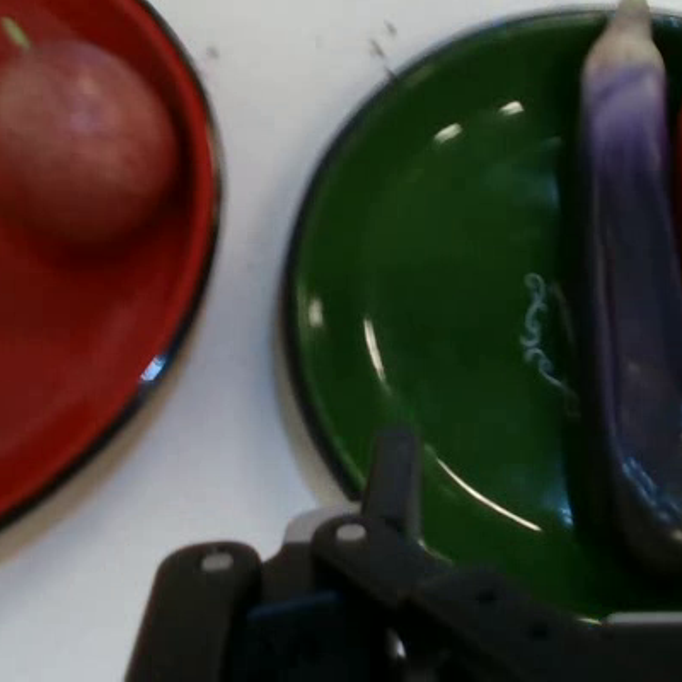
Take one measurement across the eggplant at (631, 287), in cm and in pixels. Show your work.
Physical span ≈ 18.0 cm
Endpoints: (592, 48), (679, 575)
Apparent span = √((679 - 592)² + (575 - 48)²) = 534 px
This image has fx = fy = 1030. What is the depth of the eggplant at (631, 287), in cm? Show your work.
Distance = focal length × physical span / apparent span = 1030 × 18.0 / 534 = 34.7 cm
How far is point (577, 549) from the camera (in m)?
0.327
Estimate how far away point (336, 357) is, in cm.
33.1
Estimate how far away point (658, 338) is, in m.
0.330
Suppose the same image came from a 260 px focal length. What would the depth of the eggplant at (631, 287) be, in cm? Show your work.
Distance = focal length × physical span / apparent span = 260 × 18.0 / 534 = 8.8 cm
